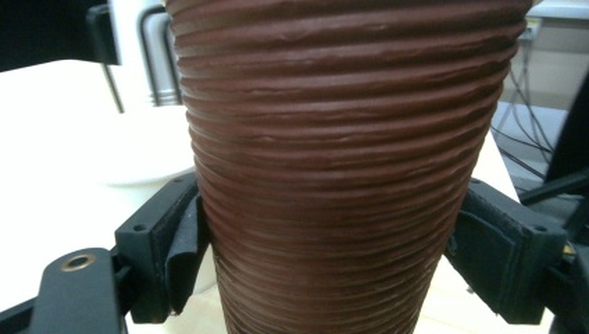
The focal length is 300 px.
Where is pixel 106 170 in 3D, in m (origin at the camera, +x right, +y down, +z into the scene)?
(-0.077, 0.001, 0.124)

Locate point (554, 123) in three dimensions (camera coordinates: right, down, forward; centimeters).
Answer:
(122.2, -20.5, 140.3)

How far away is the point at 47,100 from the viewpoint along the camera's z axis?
17.47 inches

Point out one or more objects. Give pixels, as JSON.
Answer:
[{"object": "ribbed brown cup", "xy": [341, 160]}]

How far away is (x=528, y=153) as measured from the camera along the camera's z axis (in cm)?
155.2

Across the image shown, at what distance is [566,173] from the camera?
1086mm

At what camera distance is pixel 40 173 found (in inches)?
11.18

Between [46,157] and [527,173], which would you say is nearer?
[46,157]

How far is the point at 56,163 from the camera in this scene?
0.298 metres

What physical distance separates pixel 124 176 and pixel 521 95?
163.5 cm

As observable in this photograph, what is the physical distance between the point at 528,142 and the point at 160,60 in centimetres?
189.2

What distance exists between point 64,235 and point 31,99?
0.356 meters

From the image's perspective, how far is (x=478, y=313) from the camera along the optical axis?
0.546 feet

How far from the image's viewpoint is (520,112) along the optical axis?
153.6cm

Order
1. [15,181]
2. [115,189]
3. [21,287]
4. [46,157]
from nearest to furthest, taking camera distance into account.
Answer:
[115,189]
[21,287]
[15,181]
[46,157]

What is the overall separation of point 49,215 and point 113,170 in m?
0.165

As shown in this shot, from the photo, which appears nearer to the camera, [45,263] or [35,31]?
[45,263]

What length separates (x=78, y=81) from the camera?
0.523 meters
